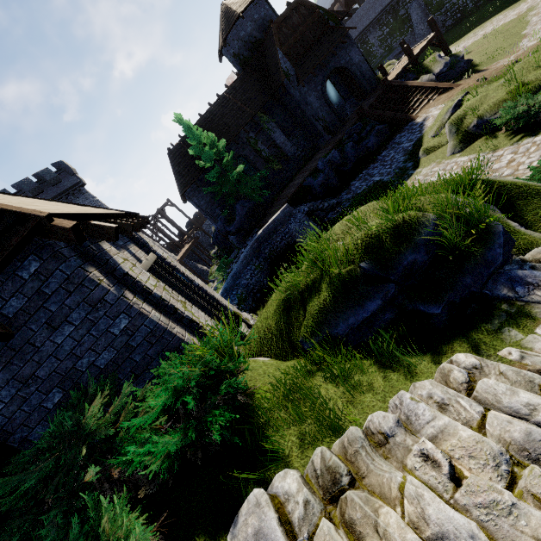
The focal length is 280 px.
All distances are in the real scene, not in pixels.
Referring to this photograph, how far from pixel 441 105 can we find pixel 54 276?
21409 millimetres

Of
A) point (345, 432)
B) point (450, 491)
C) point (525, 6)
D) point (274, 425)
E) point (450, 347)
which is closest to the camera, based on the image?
point (450, 491)

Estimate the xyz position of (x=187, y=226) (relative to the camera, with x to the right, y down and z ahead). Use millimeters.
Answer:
(-15654, -8375, 52001)

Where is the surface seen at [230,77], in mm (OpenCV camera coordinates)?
(-8361, -40206, 57568)

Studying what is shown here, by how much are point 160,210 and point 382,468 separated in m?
45.4

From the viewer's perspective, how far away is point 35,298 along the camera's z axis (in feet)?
13.7

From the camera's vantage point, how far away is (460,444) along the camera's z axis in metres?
2.47

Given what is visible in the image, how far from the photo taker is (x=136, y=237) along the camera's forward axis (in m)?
8.42

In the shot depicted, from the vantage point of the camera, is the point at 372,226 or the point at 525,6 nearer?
the point at 372,226

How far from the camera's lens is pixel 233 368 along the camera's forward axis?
343 centimetres

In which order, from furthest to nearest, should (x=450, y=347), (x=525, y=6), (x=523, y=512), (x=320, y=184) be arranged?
(x=525, y=6), (x=320, y=184), (x=450, y=347), (x=523, y=512)

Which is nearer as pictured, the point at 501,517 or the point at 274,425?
the point at 501,517

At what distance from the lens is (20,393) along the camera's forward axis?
437 cm

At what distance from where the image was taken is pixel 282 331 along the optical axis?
19.3ft

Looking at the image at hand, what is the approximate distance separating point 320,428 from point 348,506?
0.99 meters

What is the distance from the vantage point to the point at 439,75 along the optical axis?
20.5 metres

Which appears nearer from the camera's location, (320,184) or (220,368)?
(220,368)

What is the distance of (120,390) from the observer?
480 cm

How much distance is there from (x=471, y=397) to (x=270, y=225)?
50.0ft

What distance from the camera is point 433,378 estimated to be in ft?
11.7

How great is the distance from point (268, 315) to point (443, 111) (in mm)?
15854

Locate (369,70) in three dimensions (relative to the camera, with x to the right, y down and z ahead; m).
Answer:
(8.44, -16.99, 23.32)

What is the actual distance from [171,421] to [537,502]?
3569 millimetres
